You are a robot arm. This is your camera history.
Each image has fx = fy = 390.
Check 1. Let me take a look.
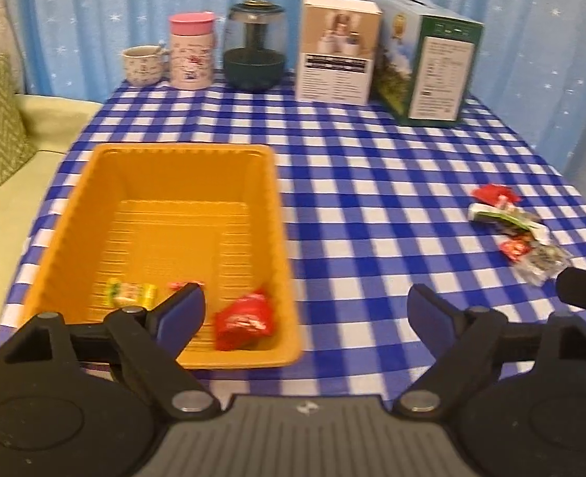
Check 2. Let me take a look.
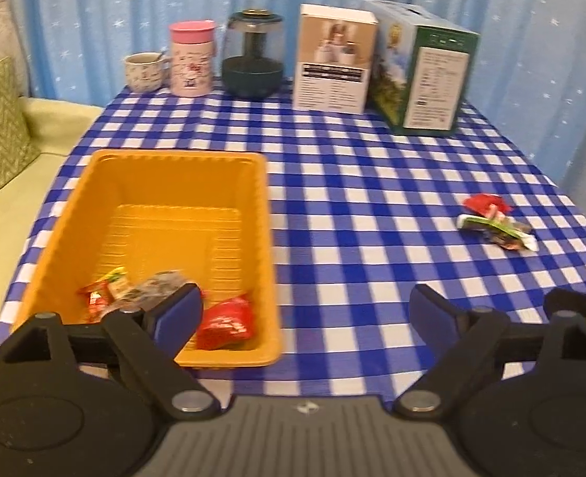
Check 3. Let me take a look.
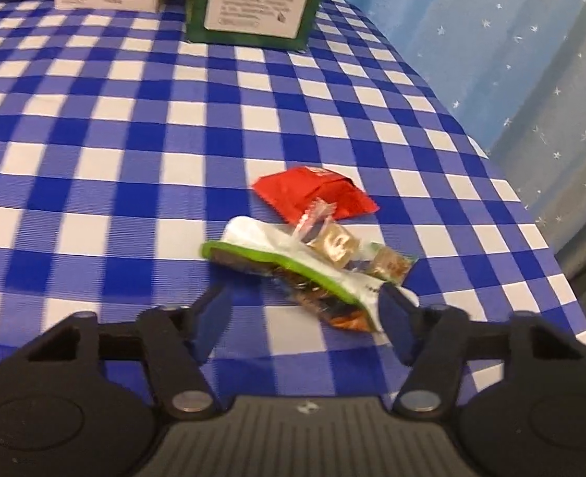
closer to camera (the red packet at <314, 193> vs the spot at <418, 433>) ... the spot at <418, 433>
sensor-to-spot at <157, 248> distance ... 19.8 cm
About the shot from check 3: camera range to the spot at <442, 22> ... 60.9 cm
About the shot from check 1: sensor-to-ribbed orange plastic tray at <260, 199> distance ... 39.8 cm
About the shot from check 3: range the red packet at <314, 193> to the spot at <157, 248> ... 9.3 cm
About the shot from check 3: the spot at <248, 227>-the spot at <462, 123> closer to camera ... the spot at <248, 227>
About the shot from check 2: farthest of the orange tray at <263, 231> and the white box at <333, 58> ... the white box
